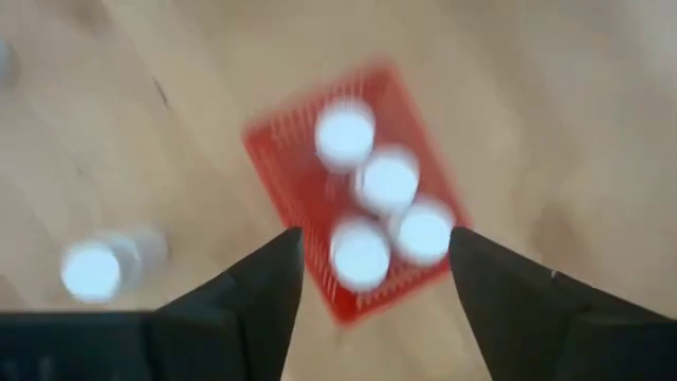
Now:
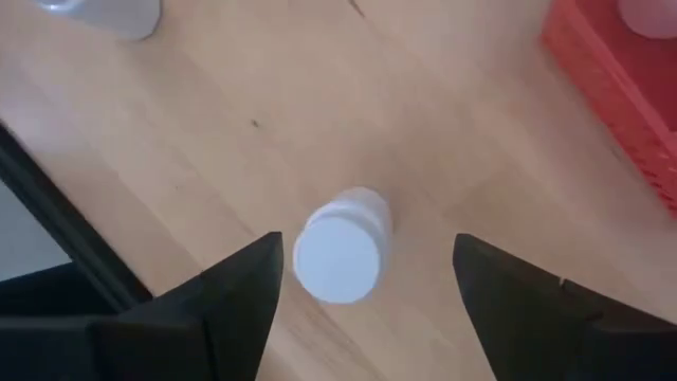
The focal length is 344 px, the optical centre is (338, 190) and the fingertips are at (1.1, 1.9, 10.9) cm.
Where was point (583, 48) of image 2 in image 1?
[258, 162]
